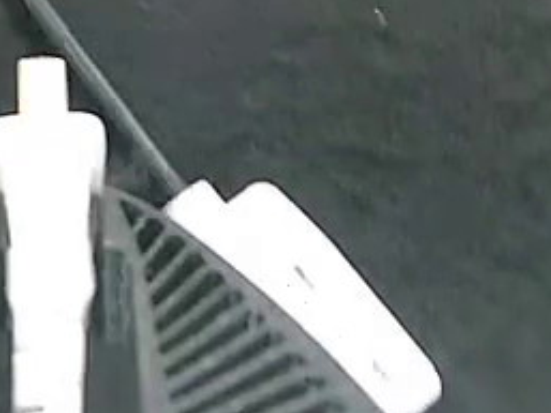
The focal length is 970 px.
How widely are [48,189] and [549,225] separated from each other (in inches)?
5.17

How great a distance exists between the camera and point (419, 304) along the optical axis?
20.8cm

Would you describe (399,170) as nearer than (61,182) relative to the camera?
No

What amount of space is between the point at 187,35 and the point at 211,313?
117 mm

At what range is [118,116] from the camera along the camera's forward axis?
0.663ft

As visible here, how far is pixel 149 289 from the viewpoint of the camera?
0.355 feet

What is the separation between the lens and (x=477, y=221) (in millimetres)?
217

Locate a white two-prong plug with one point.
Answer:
[37,292]

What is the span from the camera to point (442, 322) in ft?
0.686

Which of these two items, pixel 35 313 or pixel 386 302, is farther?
pixel 386 302

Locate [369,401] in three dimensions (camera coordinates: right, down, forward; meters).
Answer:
(0.008, 0.018, 0.095)

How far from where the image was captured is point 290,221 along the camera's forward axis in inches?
7.42

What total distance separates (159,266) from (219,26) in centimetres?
10.9

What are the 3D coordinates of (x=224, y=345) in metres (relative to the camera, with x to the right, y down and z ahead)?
(-0.005, 0.014, 0.101)

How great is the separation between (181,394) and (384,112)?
134 mm

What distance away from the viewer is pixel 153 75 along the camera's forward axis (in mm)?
207

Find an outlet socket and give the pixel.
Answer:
(305, 304)

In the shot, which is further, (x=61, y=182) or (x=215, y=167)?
(x=215, y=167)

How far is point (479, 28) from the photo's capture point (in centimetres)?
23.0
